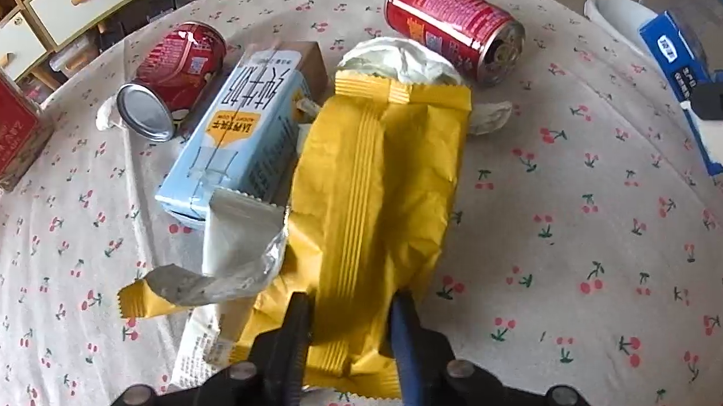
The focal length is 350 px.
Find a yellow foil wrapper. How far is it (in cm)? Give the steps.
Position in the image: (378, 166)
Edges: (290, 208), (440, 251)
Size in pixels = √((440 − 290)² + (251 − 208)²) = 156 px
Actual size ≈ 5.4 cm
Depth = focal length × actual size ÷ size in pixels = 350 × 5.4 ÷ 156 = 12.1 cm
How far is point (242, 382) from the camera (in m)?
0.07
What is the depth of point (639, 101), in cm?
18.5
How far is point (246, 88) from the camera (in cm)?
17.4
